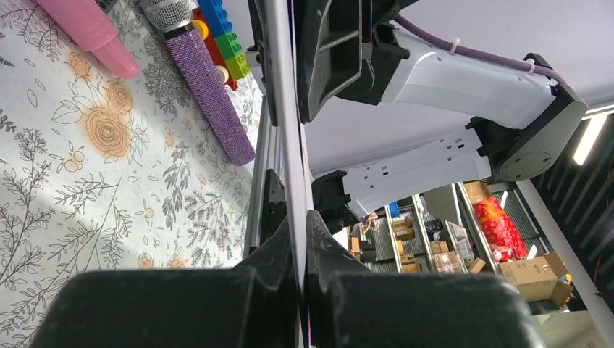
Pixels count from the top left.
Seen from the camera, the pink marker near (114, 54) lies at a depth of 26 cm.
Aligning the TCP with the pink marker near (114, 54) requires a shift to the left.
